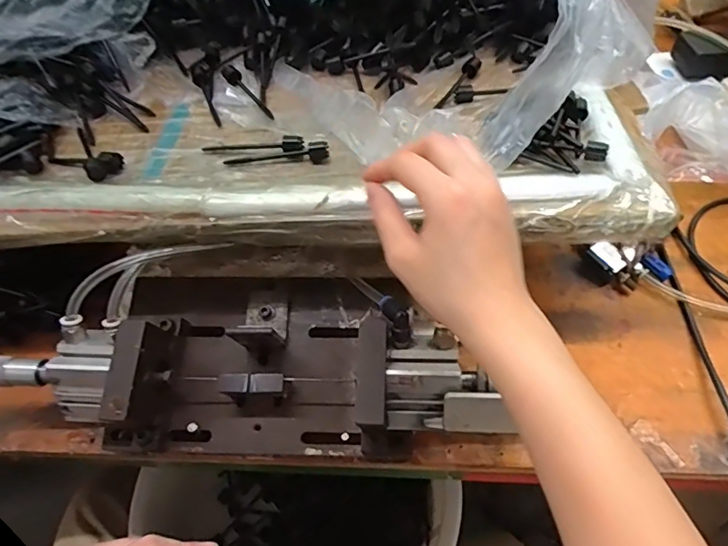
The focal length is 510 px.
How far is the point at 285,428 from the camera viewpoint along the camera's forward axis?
40.9 centimetres

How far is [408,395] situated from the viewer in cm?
35.9

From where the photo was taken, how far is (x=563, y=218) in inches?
14.34

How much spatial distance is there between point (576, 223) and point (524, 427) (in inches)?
6.87

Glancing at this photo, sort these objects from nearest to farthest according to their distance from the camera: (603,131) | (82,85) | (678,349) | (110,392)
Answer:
(110,392)
(603,131)
(678,349)
(82,85)

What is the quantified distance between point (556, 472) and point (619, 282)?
0.976 feet

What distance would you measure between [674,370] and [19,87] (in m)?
0.636

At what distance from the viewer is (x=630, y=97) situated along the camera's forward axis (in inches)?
19.17

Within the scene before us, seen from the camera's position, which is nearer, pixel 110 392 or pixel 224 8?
pixel 110 392

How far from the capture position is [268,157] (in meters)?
0.432

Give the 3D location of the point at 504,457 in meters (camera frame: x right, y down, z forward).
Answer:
(0.114, 0.148, 0.405)

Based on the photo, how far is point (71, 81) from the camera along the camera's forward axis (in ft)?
1.617

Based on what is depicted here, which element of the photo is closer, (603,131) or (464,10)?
(603,131)

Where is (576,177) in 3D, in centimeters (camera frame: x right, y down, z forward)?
(15.7, -7.0, 37.0)

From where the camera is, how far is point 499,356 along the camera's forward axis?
25.8 cm

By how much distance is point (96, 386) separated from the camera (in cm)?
37.8

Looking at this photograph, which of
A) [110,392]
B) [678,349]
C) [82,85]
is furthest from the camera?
[82,85]

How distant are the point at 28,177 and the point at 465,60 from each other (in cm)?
39.6

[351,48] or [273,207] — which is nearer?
[273,207]

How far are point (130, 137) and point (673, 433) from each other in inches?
20.84

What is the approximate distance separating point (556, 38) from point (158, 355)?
361 mm

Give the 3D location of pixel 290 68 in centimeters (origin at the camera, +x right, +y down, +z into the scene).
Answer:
(-7.1, -20.0, 50.1)

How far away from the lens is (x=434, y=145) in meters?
0.288
